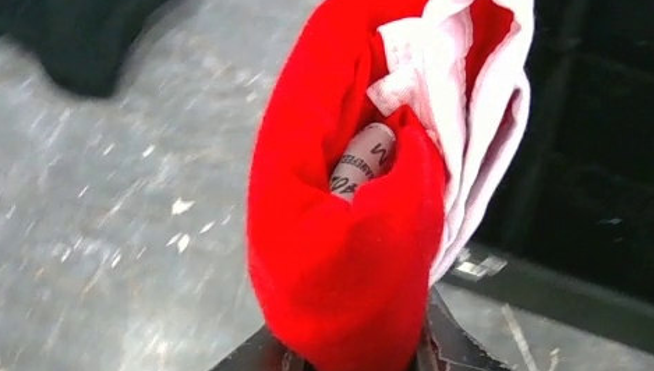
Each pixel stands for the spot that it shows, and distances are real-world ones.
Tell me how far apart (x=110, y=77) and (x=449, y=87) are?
1.182ft

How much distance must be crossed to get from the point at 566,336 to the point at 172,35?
1.113 feet

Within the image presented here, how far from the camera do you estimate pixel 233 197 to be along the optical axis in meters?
0.40

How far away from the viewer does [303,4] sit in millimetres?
457

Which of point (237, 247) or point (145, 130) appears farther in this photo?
point (145, 130)

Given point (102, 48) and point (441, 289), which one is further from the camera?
point (102, 48)

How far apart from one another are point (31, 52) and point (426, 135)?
0.41 meters

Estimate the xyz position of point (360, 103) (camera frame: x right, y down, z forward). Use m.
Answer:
(0.006, -0.013, 0.100)

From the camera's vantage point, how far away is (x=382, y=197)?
89 mm

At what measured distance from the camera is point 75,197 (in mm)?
399

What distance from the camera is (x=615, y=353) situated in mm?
361

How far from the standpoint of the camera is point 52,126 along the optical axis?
417 millimetres

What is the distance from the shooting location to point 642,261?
1.080 feet

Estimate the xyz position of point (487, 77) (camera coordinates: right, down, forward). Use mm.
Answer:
(29, -19, 106)

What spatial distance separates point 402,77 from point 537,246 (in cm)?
26.1

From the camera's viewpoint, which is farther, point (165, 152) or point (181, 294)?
point (165, 152)

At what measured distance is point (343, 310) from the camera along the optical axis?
8.9 cm

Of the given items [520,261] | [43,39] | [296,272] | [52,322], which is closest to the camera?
[296,272]

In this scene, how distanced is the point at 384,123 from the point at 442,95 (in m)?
0.01

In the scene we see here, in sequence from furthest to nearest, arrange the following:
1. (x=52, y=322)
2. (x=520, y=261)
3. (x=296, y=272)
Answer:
(x=52, y=322) > (x=520, y=261) > (x=296, y=272)

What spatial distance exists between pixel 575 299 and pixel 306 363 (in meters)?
0.27

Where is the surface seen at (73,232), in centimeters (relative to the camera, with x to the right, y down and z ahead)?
(-15.8, 3.0, 39.0)

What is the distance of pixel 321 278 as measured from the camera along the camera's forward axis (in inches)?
3.43
